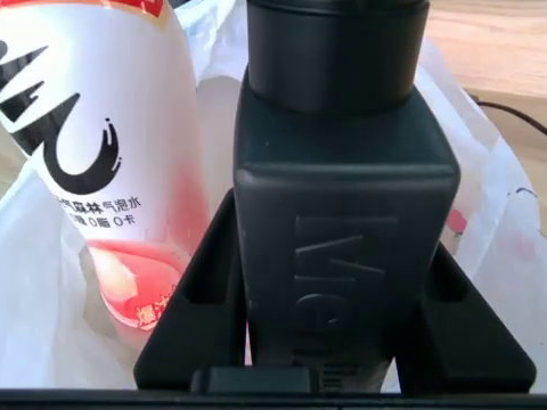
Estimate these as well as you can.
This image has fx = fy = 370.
1. depth check: pixel 189,25 beyond pixel 25,302? Answer in JSON.
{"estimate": true}
2. At what distance from the camera does pixel 367,312 appear, in centimetres? Answer in JSON.
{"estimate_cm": 7.4}
3. Estimate the real-world distance between pixel 189,25 and pixel 408,230. [centimetres] Answer in JSON.
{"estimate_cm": 22.3}
4. Depth estimate for pixel 349,324, please. [centimetres] Answer in JSON.
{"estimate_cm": 7.7}
5. In three-dimensional space, how far apart are pixel 27,367 and pixel 25,302, in centimetres? Answer in JSON.
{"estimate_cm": 3.2}
6. depth of pixel 0,220 relative to pixel 408,230, how much more
[centimetres] Answer in JSON.
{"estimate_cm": 12.5}
